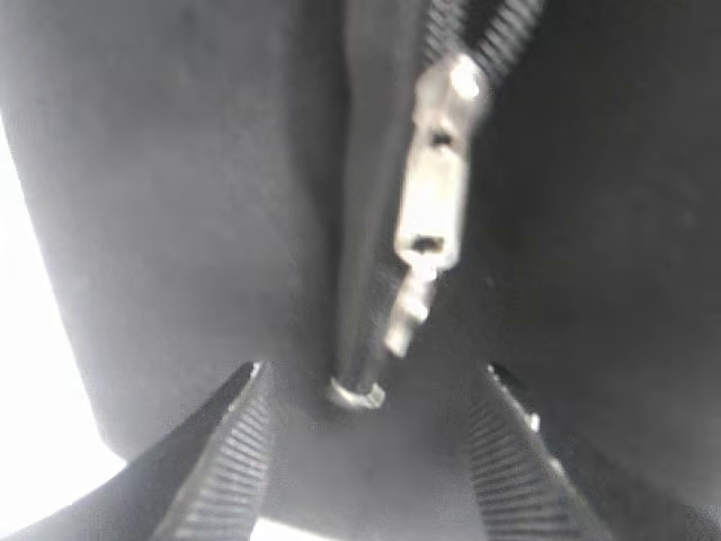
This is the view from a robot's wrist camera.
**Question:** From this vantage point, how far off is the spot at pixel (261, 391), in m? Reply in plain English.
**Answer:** The camera is separated from the spot at pixel (261, 391) by 0.105 m.

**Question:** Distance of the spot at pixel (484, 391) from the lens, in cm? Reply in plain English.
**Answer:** The spot at pixel (484, 391) is at a depth of 10.6 cm.

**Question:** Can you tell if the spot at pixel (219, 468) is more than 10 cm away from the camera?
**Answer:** no

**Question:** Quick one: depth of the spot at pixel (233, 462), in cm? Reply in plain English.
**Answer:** Relative to the camera, the spot at pixel (233, 462) sits at a depth of 8.9 cm.

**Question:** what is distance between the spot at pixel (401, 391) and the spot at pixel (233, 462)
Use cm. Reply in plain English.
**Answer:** The actual distance between the spot at pixel (401, 391) and the spot at pixel (233, 462) is close to 6.4 cm.

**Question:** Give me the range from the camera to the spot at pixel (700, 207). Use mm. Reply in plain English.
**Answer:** From the lens, the spot at pixel (700, 207) is about 107 mm away.

